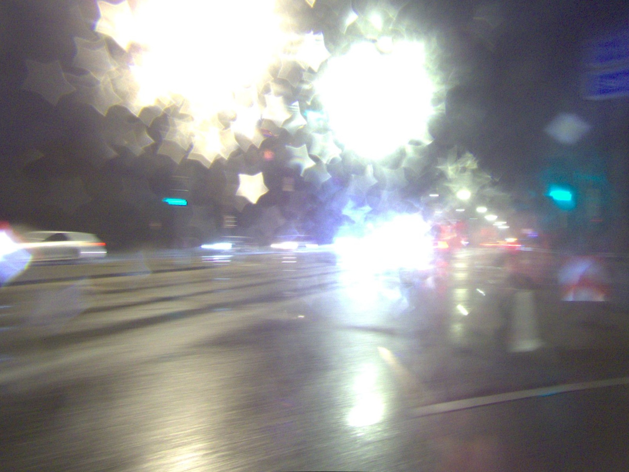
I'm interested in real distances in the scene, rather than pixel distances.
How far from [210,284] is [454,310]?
6.18m

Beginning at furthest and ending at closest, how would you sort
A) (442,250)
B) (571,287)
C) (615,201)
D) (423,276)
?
(442,250)
(423,276)
(615,201)
(571,287)

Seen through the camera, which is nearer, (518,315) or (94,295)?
(518,315)

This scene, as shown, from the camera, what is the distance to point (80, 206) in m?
35.8

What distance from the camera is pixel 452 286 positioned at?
455 inches

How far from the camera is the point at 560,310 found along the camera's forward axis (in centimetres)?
677

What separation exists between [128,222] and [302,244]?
59.9 feet

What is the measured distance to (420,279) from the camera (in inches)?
511

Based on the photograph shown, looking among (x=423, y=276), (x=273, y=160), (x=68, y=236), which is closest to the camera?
(x=423, y=276)

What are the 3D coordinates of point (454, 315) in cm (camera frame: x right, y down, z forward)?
(269, 145, 731)

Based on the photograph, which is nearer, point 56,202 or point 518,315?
point 518,315

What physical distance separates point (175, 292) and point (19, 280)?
170 inches

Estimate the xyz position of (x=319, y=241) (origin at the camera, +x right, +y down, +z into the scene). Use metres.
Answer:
(0.85, 0.89, 62.45)

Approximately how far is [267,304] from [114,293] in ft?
11.3

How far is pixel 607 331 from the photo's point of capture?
18.6 feet

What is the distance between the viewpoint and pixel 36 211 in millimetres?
29871

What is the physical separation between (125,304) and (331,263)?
11905mm

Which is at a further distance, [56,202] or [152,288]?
[56,202]

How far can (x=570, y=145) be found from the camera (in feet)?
31.1

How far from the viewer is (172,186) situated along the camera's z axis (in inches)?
602

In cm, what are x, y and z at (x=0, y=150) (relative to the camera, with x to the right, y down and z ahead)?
(-2667, -693, 3398)

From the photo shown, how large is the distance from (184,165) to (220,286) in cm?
742

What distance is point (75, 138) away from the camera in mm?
36458
